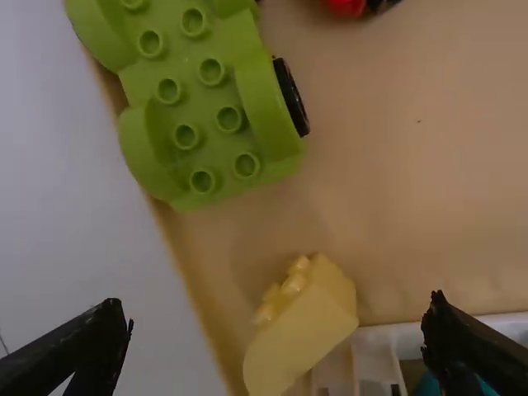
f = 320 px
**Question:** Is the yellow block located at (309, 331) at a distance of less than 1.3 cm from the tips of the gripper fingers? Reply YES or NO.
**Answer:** NO

